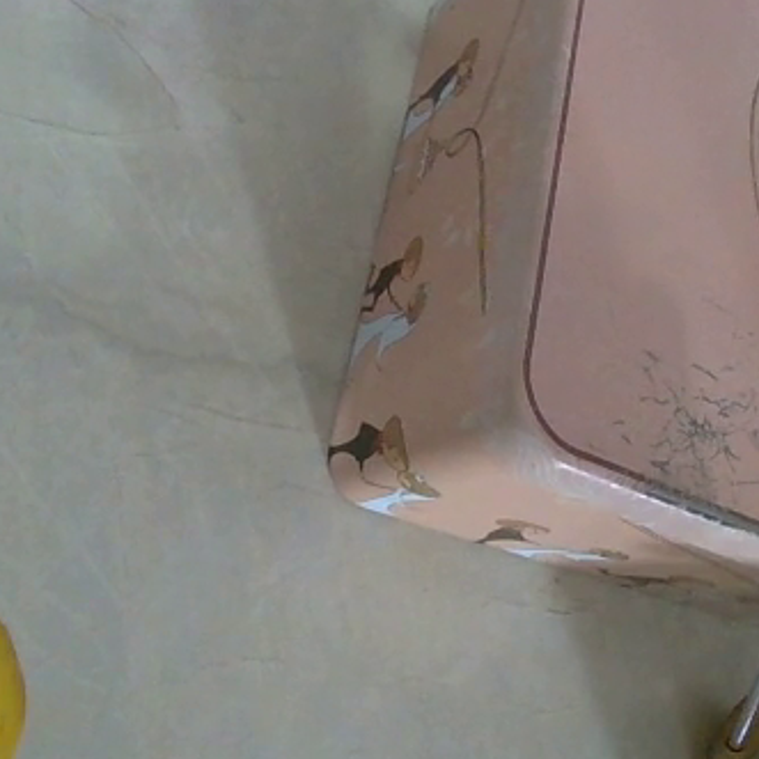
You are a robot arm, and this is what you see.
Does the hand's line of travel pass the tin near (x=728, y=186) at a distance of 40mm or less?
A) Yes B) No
B
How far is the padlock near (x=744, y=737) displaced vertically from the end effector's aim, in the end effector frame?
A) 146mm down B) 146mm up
A
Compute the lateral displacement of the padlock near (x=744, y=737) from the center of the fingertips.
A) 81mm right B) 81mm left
A
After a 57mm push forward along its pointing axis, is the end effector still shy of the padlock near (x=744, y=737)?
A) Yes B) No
A
